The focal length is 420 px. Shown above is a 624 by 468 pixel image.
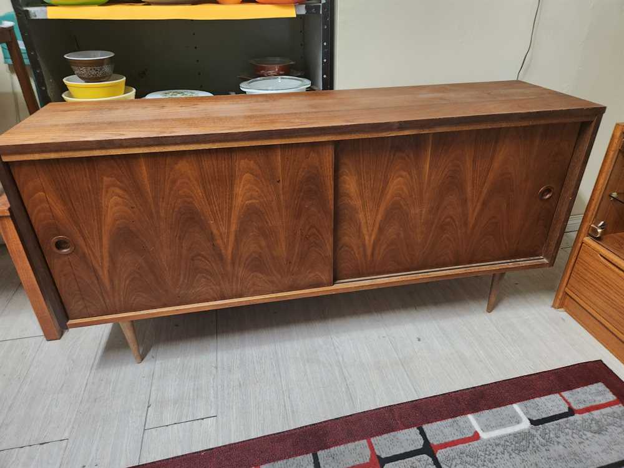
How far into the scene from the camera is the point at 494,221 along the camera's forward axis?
1161 mm

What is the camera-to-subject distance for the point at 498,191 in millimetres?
1110

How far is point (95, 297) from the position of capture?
3.37 feet

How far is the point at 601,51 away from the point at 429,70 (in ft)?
2.13

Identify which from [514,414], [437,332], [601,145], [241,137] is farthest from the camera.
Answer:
[601,145]

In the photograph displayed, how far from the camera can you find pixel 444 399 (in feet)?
3.59

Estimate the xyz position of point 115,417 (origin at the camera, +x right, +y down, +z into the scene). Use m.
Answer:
(-0.50, 0.47, 1.06)

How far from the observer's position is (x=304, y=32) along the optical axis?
4.84 ft

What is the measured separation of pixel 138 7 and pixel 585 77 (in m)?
1.52

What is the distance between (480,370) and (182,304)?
85cm

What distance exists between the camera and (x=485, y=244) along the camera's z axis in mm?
1202

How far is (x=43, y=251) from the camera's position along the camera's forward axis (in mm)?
935

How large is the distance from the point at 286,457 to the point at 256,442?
0.08 m

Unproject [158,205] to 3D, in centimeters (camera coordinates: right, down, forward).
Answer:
(-35, -6, 94)

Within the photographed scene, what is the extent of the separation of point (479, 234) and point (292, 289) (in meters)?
0.55

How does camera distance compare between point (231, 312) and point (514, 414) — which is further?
point (231, 312)

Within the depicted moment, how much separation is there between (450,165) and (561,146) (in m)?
0.31

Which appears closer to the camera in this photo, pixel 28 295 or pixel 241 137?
pixel 241 137

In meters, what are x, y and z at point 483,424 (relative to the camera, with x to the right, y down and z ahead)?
(0.42, 0.47, 1.03)

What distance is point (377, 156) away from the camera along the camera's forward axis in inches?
39.5

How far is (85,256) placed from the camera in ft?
3.17

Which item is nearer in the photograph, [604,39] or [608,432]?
[608,432]

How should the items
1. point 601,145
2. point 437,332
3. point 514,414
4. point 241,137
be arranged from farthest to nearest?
point 601,145, point 437,332, point 514,414, point 241,137
